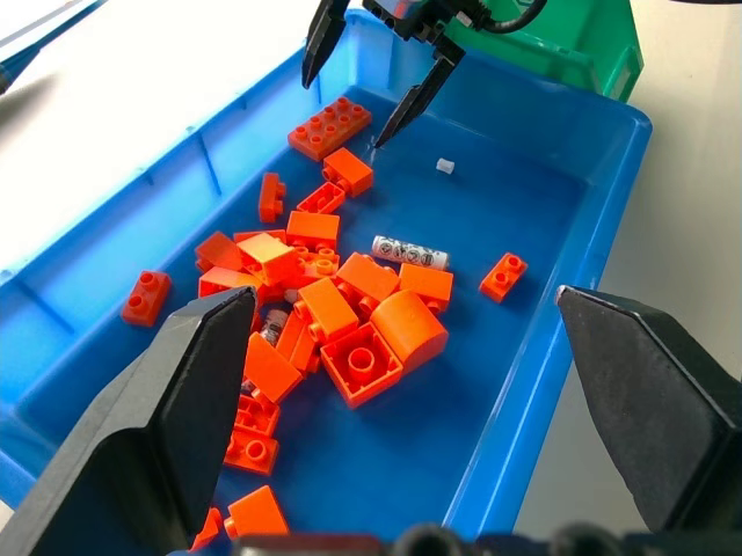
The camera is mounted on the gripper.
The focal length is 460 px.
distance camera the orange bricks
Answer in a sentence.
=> The scene depth at the orange bricks is 0.219 metres.
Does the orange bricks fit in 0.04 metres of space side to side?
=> Yes.
